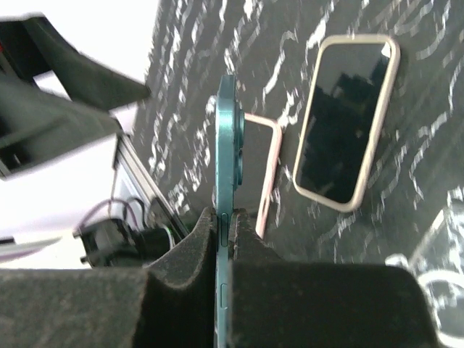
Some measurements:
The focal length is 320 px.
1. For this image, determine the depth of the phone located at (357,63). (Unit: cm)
Around 27.3 cm
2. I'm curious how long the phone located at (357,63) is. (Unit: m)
Around 0.155 m
